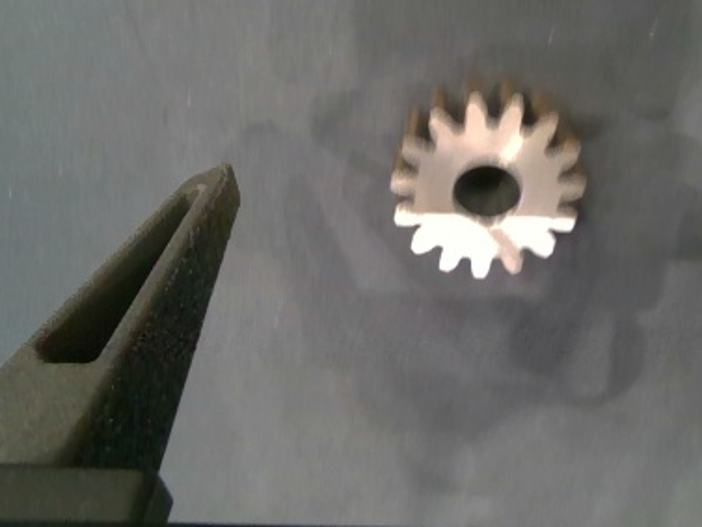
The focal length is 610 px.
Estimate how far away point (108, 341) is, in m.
0.08
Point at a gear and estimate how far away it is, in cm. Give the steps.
Location: (488, 181)
Edge pixels: (473, 92), (498, 258)
Span in the image = sqrt((498 - 473)**2 + (258 - 92)**2) = 168 px
Physical span ~ 3.9 cm
Distance = focal length * physical span / span in the image = 610 * 3.9 / 168 = 14.2 cm
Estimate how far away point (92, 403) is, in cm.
7.1
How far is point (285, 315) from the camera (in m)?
0.18
